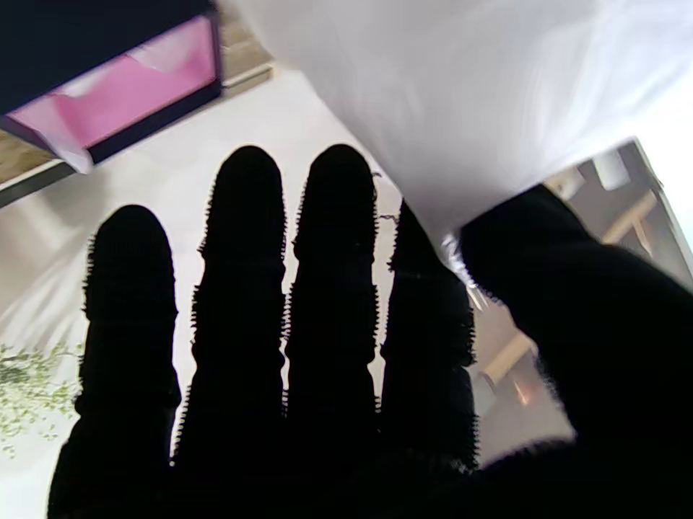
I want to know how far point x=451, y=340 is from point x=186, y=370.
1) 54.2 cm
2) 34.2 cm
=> 1
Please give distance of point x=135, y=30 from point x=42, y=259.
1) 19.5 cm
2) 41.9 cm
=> 2
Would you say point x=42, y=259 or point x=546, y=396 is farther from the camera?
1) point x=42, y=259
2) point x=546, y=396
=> 2
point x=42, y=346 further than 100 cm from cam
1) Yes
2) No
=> 2
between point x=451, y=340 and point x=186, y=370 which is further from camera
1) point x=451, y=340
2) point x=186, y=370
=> 2
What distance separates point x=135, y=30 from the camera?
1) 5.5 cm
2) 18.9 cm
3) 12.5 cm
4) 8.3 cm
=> 2
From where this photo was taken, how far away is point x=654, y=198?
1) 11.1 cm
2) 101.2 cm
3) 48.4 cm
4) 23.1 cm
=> 2
